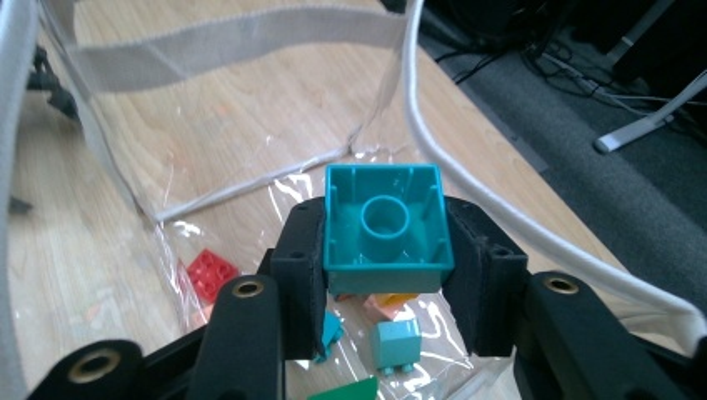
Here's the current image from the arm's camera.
For the small teal brick at column 396, row 345, the width is 4cm.
The depth of the red brick at column 210, row 274 is 27cm.
Looking through the camera, the small teal brick at column 396, row 345 is about 26cm away.
